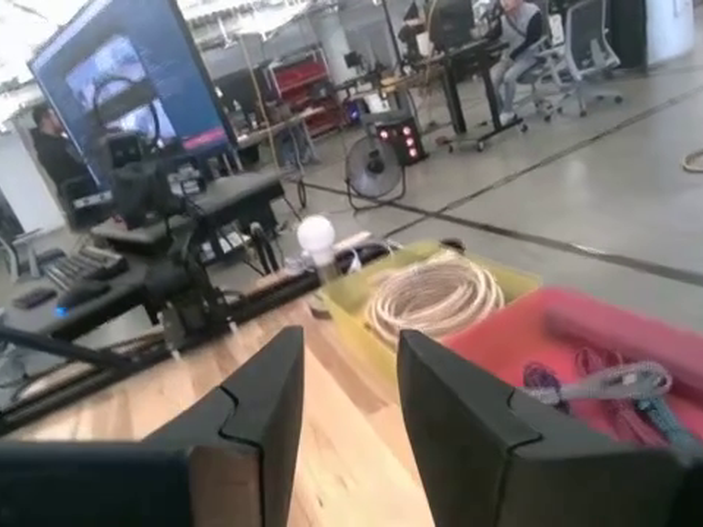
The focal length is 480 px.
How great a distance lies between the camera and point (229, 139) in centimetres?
104.2

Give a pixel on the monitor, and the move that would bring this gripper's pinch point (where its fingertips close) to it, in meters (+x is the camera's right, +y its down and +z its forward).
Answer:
[117,73], offset (-0.553, -0.468, 0.978)

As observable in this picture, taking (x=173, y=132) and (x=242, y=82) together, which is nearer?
(x=173, y=132)

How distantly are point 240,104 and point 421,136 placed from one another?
1920 millimetres

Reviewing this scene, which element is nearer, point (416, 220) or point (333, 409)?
point (333, 409)

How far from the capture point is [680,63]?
5365mm

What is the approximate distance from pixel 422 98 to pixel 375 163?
1.604m

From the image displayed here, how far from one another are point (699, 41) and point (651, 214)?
13.633ft

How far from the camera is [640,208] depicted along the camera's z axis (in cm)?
272.4

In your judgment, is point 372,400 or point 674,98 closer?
point 372,400

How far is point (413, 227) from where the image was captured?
3.461 m

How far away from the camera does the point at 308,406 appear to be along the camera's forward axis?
1.841 ft

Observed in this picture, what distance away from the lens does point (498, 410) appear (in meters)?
0.071

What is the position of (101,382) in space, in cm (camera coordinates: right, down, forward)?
(-41.2, 19.7, 75.3)

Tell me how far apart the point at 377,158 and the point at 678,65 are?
3574mm

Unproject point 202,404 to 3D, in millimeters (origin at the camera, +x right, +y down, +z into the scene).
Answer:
(-22, 21, 68)

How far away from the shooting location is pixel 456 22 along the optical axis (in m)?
4.676

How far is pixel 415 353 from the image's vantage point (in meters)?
0.093
